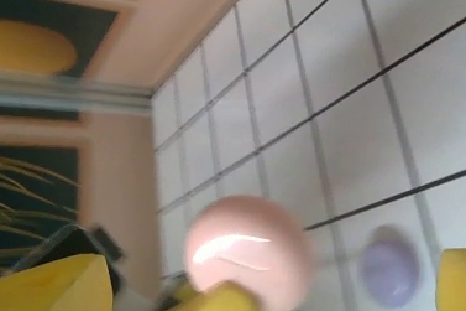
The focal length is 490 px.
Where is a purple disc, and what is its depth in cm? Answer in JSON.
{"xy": [389, 268], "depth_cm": 35.5}
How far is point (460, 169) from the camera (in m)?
0.337
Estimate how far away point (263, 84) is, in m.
0.557
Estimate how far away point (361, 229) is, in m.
0.408
